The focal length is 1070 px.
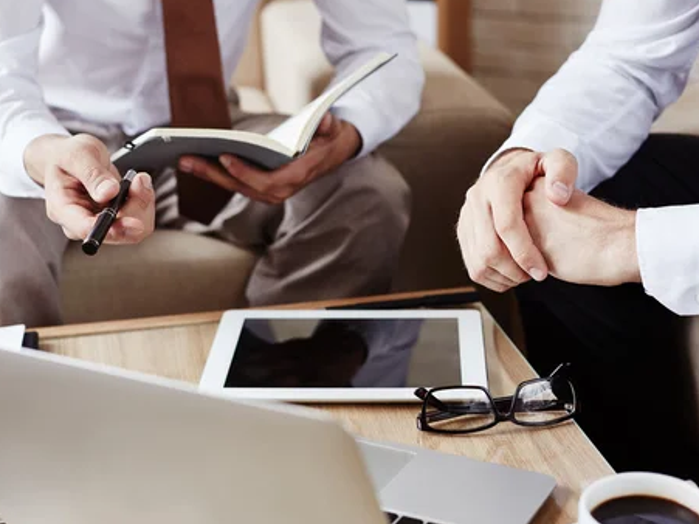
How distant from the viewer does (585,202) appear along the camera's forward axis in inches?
40.0

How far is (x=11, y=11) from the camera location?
4.54 feet

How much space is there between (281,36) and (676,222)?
115cm

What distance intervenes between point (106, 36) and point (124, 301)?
1.27ft

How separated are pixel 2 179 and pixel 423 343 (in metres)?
0.61

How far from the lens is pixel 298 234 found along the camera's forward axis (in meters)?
1.49

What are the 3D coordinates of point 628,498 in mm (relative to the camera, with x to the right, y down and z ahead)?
(162, 137, 628)

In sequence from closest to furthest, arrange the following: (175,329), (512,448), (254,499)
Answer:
(254,499) → (512,448) → (175,329)

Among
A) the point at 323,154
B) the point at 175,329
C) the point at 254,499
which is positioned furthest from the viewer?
the point at 323,154

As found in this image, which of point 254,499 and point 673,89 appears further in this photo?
point 673,89

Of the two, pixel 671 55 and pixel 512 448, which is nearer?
pixel 512 448

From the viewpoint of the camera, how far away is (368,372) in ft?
3.33

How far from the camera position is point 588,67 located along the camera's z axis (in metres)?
1.29

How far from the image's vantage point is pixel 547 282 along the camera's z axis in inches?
48.8

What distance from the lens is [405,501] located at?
80 cm

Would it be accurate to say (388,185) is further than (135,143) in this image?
Yes

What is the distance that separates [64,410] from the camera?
0.64m

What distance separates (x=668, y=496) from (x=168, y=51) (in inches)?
41.2

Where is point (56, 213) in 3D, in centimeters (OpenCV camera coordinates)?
(-31, -5, 114)

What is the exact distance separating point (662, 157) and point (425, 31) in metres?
1.63

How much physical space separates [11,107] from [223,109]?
30 centimetres

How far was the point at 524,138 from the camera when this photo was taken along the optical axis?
1.18 metres

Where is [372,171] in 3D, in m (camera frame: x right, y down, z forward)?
(0.03, -0.13, 1.49)
